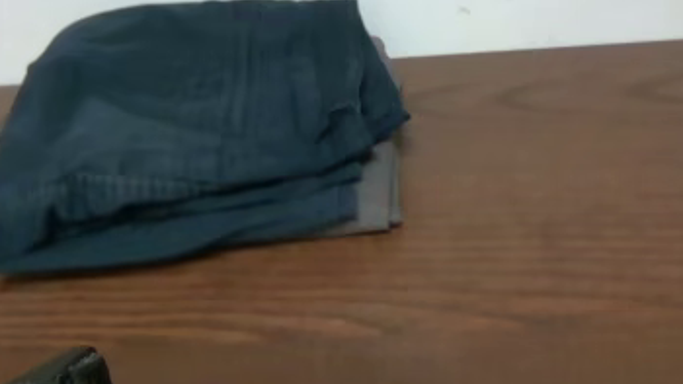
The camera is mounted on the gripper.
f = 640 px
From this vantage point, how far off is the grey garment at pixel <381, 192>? 40.0 cm
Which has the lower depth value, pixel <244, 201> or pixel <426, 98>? Pixel <244, 201>
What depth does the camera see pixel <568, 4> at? 54.8 cm
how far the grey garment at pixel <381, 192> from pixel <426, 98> 15.9 cm
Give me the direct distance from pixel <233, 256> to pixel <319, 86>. 13.7 cm
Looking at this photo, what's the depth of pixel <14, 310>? 38.2 cm
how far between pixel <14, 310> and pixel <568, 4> 48.4 cm
